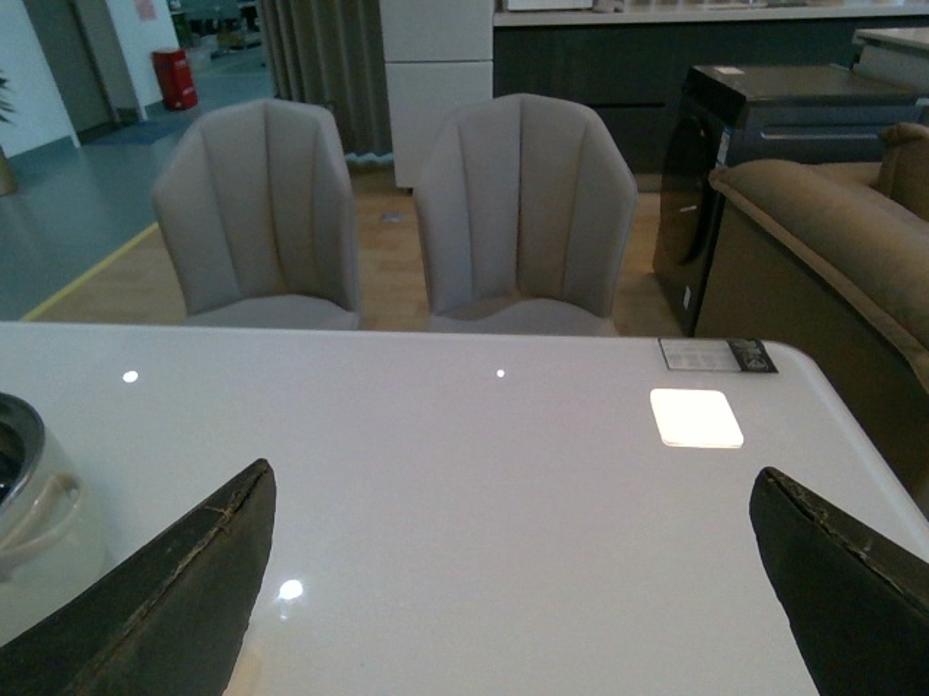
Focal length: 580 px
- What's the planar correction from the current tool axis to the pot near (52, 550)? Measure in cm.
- Jog 28.0 centimeters left and 23.0 centimeters down.
